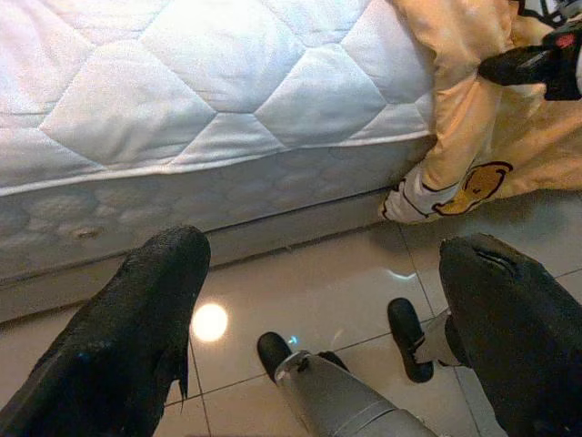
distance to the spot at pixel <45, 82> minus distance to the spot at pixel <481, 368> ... 22.3 cm
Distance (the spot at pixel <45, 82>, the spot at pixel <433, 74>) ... 37.9 cm
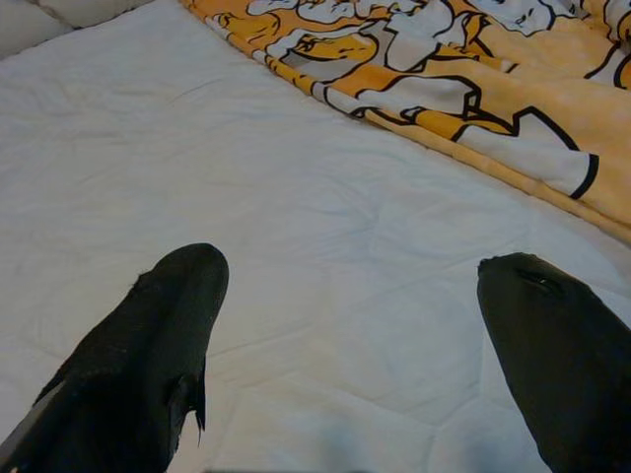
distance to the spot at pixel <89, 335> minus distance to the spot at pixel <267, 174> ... -35.8 cm
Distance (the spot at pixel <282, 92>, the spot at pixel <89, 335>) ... 52.3 cm
